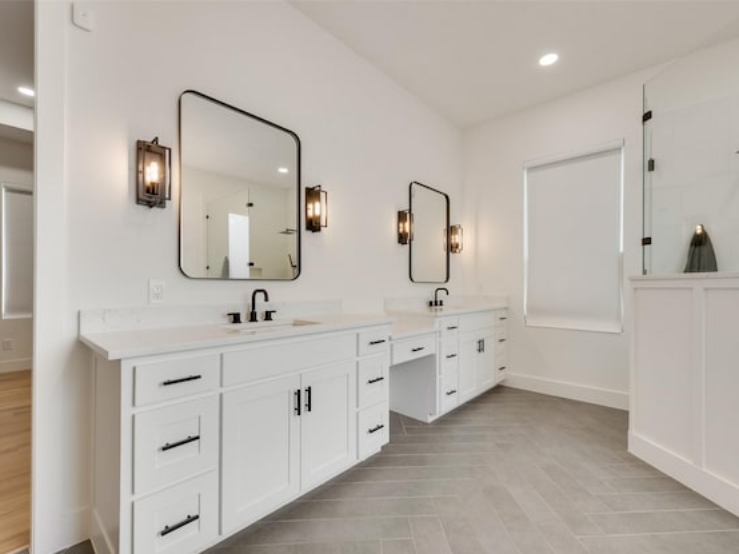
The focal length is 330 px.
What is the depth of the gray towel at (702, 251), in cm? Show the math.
Edges: (700, 223), (700, 272)
True span: about 35.5 cm
Apparent span = 272 - 223 = 49 px
Depth = focal length * true span / apparent span = 330 * 35.5 / 49 = 239.1 cm
